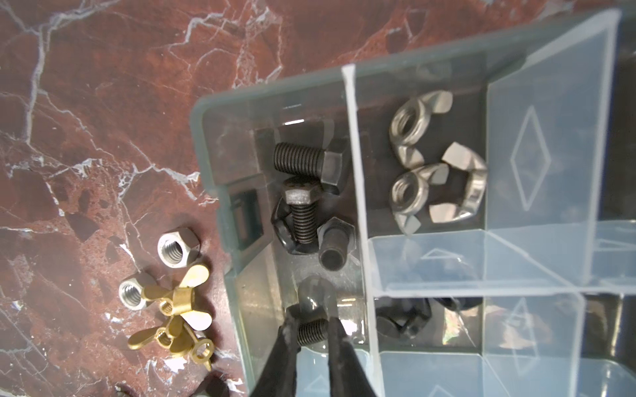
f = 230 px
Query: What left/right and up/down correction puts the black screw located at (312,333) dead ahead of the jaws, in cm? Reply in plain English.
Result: 0.3 centimetres right and 4.6 centimetres down.
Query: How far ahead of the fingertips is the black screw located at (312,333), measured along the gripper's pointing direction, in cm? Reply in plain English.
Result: Approximately 3.0 centimetres.
